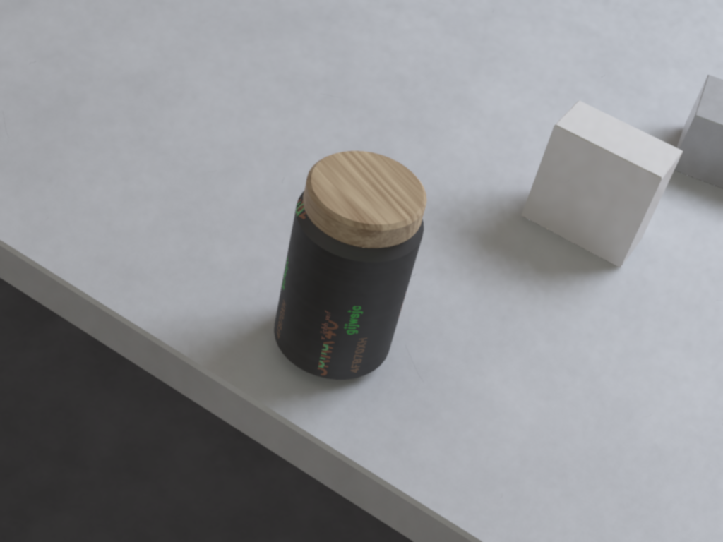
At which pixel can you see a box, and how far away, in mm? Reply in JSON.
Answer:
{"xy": [599, 182], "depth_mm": 686}

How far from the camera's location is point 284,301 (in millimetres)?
584

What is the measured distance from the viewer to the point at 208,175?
0.705 metres

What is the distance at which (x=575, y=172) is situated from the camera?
27.25 inches

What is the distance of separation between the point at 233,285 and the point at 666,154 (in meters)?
0.272

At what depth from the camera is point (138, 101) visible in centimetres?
74.7

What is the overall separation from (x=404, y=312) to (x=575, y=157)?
14.5cm

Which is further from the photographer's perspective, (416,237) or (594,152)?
(594,152)

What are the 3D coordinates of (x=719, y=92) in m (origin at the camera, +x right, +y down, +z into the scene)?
(0.254, -0.126, 0.797)

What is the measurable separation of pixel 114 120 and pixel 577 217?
0.995 ft

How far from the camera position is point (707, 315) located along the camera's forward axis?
0.694 metres

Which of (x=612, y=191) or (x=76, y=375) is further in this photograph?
(x=76, y=375)

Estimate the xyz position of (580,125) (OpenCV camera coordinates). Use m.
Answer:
(0.133, -0.088, 0.686)

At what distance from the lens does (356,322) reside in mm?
565

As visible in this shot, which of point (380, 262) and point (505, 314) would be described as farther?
point (505, 314)

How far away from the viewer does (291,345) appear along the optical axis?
0.590m

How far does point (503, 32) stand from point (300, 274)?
1.367 feet

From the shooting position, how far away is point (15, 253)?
0.628m
